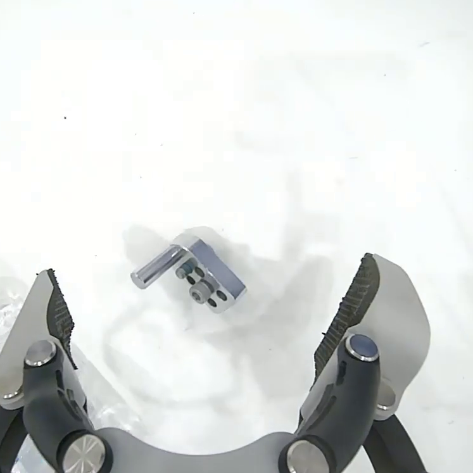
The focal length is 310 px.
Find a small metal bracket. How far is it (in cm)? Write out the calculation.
Location: (216, 287)
Opposite edges: (161, 252), (215, 313)
Span in pixels = √((215 - 161)² + (313 - 252)²) = 81 px
Real span ≈ 4.1 cm
Distance = focal length · real span / span in pixels = 310 · 4.1 / 81 = 15.7 cm
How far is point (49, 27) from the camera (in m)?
0.163
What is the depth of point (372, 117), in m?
0.128
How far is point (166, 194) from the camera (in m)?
0.162
